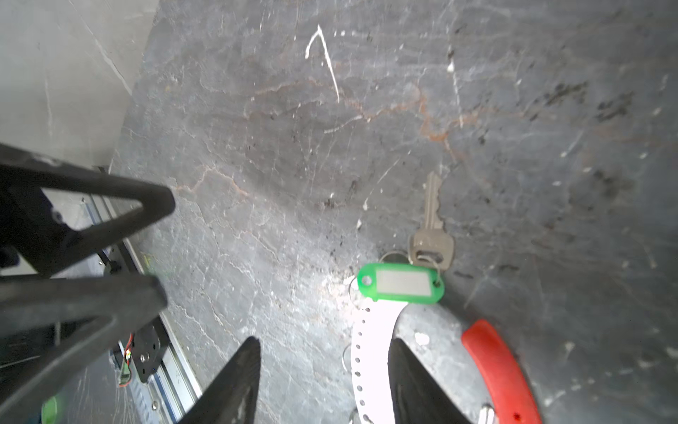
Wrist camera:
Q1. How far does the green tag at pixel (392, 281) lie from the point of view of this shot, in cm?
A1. About 13.8 centimeters

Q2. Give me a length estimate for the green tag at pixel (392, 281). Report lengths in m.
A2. About 0.049 meters

